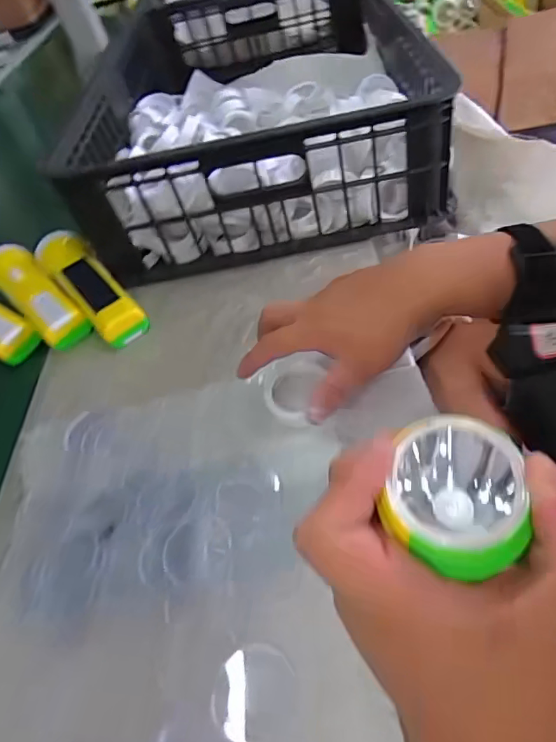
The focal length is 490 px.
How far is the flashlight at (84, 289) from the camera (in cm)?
49.4
